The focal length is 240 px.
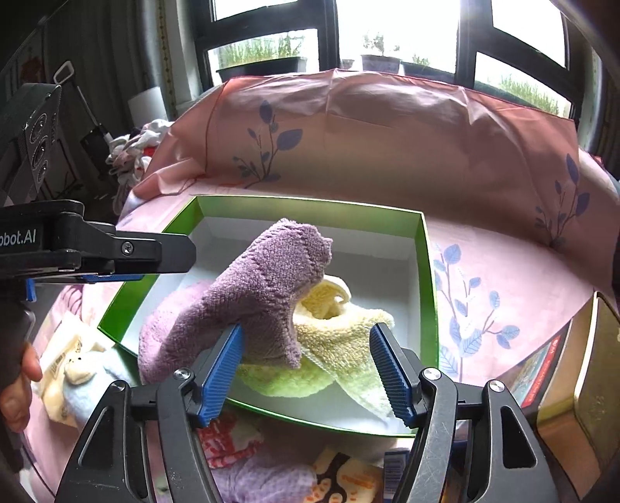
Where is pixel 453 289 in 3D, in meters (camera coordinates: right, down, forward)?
(0.167, 0.028, 0.236)

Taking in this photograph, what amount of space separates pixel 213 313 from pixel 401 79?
18.62 inches

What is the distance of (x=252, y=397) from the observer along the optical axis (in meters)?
0.17

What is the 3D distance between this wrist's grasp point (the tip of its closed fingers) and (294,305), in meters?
0.02

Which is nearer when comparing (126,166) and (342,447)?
(342,447)

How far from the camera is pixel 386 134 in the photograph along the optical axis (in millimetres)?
328

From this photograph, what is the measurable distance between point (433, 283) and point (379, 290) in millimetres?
86

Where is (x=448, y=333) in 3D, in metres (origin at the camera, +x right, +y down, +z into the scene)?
(0.140, 0.069, 0.202)

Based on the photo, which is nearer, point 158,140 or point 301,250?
point 301,250

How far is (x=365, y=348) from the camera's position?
164 millimetres

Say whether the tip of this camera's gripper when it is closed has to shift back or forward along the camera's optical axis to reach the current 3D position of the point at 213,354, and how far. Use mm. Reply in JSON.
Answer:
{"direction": "back", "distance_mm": 40}

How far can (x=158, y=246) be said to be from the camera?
9.0 cm

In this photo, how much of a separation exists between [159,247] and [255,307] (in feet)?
0.19

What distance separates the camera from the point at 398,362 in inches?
3.26

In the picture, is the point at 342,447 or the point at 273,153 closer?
the point at 342,447

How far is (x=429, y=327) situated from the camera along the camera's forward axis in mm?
148

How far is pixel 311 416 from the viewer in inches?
6.32

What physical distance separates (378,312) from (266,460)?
138 millimetres

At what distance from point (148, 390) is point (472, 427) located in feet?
0.40

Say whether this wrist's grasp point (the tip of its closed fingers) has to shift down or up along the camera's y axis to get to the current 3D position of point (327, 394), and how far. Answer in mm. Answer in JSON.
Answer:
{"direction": "down", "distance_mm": 67}

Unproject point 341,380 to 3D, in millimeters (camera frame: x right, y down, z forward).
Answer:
(24, 81, 153)

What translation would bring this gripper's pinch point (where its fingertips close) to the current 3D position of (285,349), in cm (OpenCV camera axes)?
(-1.4, 1.3, 0.5)

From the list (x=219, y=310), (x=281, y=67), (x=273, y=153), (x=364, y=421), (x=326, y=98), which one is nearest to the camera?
(x=219, y=310)

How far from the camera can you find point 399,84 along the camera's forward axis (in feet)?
1.02

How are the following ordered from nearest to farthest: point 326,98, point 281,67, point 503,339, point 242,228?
point 503,339 → point 242,228 → point 326,98 → point 281,67

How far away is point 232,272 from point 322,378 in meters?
0.10

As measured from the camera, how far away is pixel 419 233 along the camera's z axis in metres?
0.22
